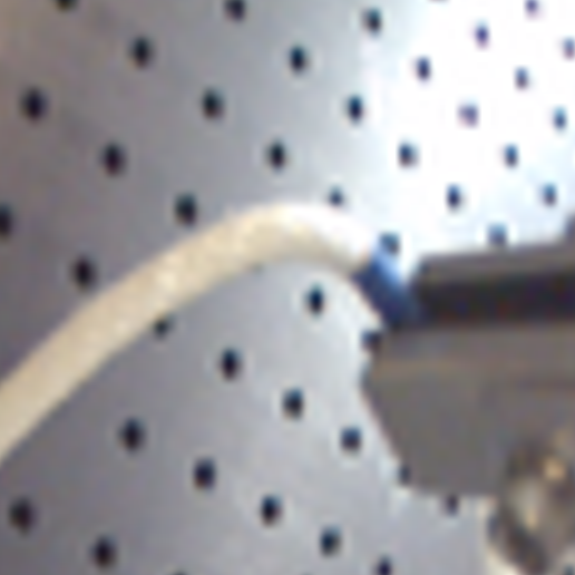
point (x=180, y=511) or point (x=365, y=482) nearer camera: Point (x=180, y=511)
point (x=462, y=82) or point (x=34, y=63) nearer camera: Point (x=34, y=63)
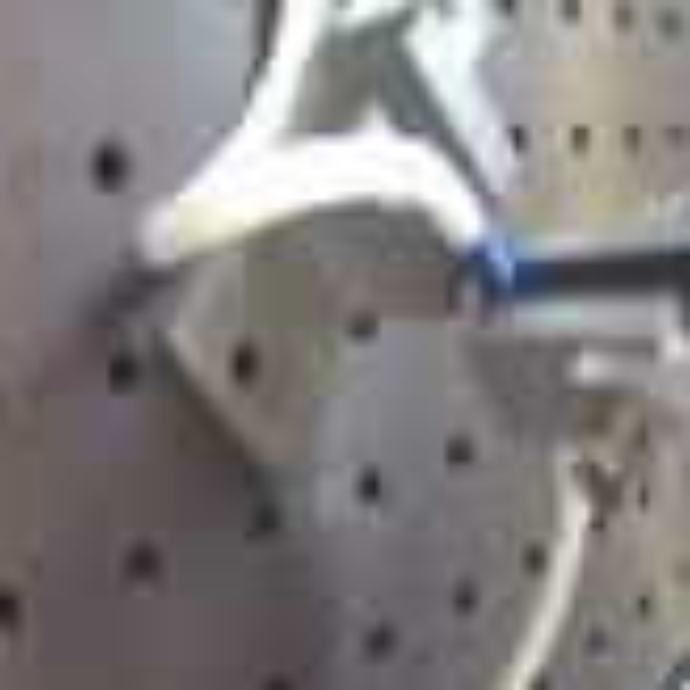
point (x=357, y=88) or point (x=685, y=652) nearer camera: Point (x=357, y=88)
